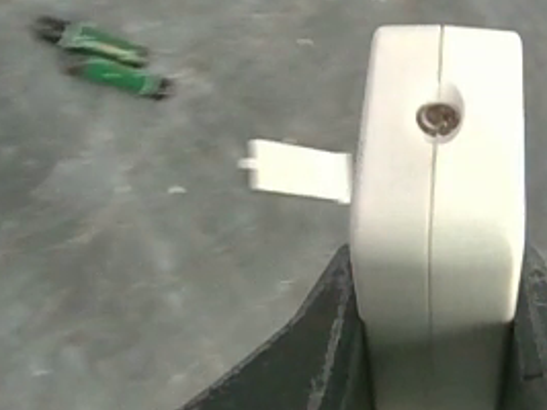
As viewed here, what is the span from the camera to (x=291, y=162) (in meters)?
0.432

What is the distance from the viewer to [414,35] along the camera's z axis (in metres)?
0.110

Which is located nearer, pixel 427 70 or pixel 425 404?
pixel 427 70

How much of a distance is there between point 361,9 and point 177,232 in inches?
7.34

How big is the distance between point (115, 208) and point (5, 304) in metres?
0.057

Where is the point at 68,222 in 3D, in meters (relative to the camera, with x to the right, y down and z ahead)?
(-0.074, 0.006, 0.352)

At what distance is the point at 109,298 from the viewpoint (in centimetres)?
35.7

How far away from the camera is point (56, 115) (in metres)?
0.358

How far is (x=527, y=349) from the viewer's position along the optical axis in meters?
0.098

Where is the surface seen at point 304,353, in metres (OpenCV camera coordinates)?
(0.004, 0.016, 0.099)

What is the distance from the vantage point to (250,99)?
0.424m

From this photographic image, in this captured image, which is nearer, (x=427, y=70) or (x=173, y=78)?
(x=427, y=70)

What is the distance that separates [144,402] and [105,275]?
0.165ft

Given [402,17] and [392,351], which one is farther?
[402,17]

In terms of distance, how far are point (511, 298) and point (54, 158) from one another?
27.1cm

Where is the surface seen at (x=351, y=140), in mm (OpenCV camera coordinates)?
(42, -34, 463)

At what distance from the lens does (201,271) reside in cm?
38.5

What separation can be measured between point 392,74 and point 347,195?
343 mm

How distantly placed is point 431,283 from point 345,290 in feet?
0.053

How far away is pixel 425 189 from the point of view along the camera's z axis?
0.333 ft

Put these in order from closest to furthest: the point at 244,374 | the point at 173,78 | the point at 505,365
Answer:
the point at 244,374
the point at 505,365
the point at 173,78

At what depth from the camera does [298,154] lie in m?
0.436

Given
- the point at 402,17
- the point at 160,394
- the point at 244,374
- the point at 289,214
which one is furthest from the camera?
the point at 402,17
